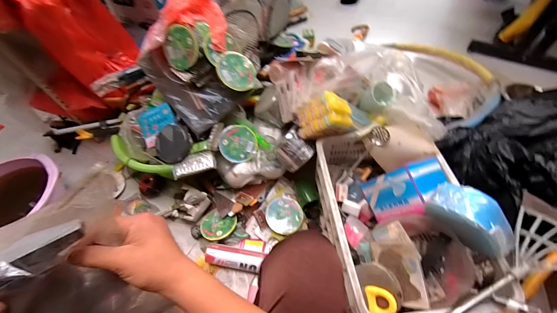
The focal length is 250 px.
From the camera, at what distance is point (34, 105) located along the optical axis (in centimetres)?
120.2

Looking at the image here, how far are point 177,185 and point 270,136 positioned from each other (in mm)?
427

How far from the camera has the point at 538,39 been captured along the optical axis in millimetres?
1232

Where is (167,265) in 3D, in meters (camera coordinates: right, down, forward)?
(-0.121, 0.119, 0.268)

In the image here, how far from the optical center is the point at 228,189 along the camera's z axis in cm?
104.2

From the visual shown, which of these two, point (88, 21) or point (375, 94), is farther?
point (88, 21)

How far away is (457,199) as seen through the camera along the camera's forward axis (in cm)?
53.0

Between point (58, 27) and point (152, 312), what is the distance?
1.050 metres

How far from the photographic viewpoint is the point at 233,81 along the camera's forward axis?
85.3 centimetres

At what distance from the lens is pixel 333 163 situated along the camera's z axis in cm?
93.5

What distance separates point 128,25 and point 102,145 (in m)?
0.731

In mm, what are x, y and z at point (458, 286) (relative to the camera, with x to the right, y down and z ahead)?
(410, 295, 562)

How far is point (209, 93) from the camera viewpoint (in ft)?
2.990

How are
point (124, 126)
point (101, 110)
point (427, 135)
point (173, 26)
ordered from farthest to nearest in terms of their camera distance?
point (101, 110) > point (124, 126) > point (173, 26) > point (427, 135)

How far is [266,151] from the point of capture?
0.940m

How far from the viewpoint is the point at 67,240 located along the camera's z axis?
23.9cm

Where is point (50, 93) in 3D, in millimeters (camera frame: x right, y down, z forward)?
(-1036, -286, 1124)

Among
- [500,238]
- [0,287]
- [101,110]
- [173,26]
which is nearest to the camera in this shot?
[0,287]

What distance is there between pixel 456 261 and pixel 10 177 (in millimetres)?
1517

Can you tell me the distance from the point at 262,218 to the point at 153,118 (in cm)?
57.2

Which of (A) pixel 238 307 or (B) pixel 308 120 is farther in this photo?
(B) pixel 308 120

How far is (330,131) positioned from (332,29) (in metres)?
1.547

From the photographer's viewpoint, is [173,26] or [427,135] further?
[173,26]
